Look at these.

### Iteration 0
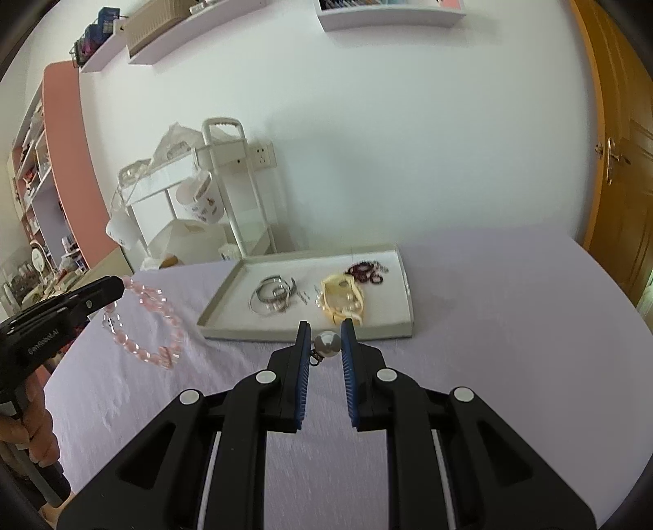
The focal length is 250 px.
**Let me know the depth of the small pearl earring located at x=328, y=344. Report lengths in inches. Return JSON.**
{"result_in": 4.7}

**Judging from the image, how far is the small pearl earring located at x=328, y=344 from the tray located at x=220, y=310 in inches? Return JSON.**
{"result_in": 12.5}


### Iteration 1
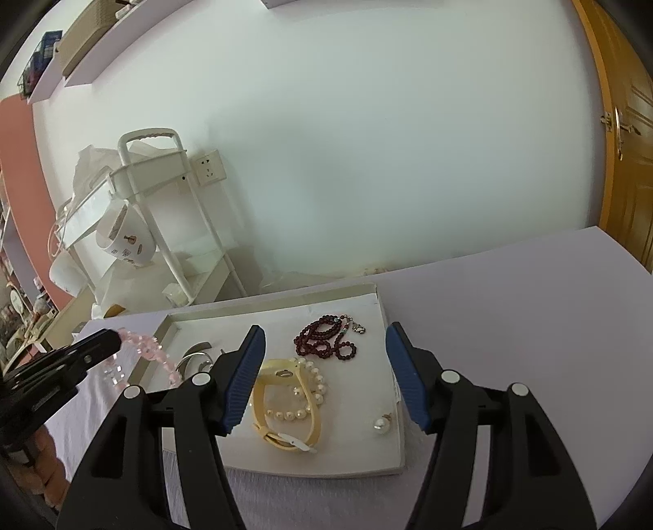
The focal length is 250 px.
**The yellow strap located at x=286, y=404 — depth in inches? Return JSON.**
{"result_in": 7.4}

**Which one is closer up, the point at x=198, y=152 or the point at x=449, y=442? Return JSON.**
{"result": "point at x=449, y=442"}

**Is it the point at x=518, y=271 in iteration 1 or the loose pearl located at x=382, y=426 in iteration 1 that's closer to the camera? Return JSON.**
{"result": "loose pearl located at x=382, y=426 in iteration 1"}

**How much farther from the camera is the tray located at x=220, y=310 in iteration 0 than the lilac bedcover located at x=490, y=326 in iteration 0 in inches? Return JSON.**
{"result_in": 4.8}


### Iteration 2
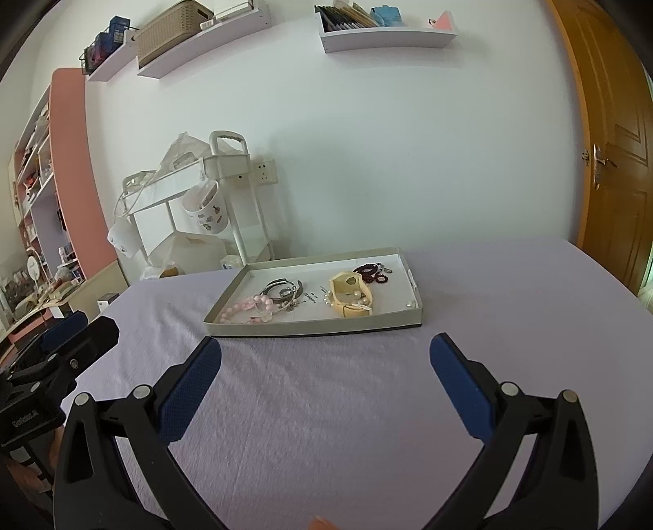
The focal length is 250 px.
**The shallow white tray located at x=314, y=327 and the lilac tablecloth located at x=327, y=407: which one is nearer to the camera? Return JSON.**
{"result": "lilac tablecloth"}


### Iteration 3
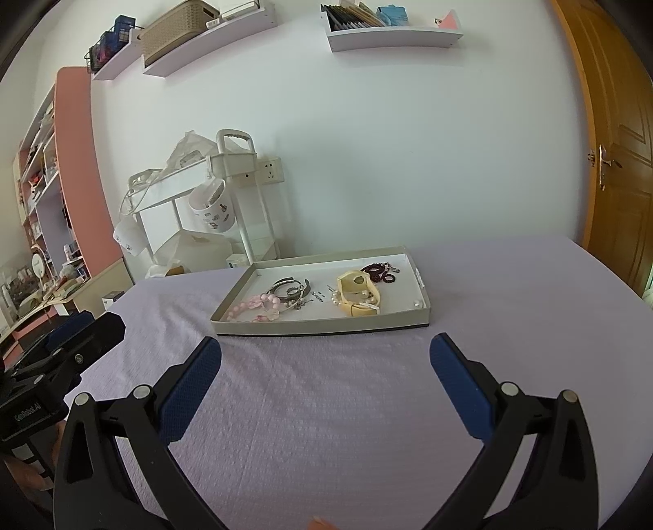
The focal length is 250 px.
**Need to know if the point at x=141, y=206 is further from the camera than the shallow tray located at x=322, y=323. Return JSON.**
{"result": true}

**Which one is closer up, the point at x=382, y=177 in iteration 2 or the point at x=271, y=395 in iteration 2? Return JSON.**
{"result": "point at x=271, y=395 in iteration 2"}

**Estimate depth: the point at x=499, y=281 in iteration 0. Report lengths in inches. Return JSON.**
{"result_in": 12.7}


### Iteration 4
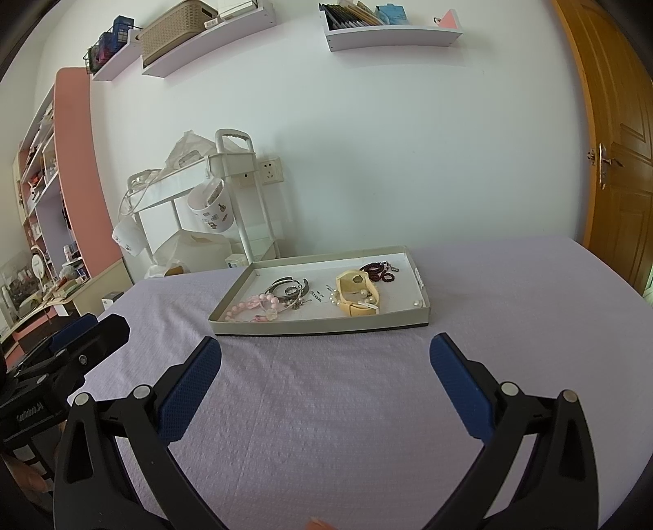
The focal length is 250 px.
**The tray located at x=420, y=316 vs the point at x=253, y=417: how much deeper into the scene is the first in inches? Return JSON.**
{"result_in": 2.7}

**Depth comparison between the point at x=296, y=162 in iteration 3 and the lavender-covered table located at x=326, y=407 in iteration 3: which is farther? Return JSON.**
{"result": "point at x=296, y=162 in iteration 3"}

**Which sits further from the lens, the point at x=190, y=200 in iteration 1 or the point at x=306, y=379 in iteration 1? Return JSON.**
{"result": "point at x=190, y=200 in iteration 1"}

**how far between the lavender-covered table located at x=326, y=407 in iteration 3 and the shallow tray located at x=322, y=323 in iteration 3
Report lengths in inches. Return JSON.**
{"result_in": 4.2}

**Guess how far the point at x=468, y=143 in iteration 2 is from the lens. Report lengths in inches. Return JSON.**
{"result_in": 26.3}

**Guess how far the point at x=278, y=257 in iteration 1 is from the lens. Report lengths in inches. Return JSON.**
{"result_in": 28.4}

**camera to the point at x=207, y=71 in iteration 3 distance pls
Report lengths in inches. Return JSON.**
{"result_in": 24.9}

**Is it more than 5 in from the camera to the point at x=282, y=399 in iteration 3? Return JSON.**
{"result": true}

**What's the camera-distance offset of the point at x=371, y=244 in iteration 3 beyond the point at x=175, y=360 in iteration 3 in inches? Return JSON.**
{"result_in": 22.5}

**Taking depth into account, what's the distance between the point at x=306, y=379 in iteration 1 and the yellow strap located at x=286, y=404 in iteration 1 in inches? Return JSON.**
{"result_in": 1.2}

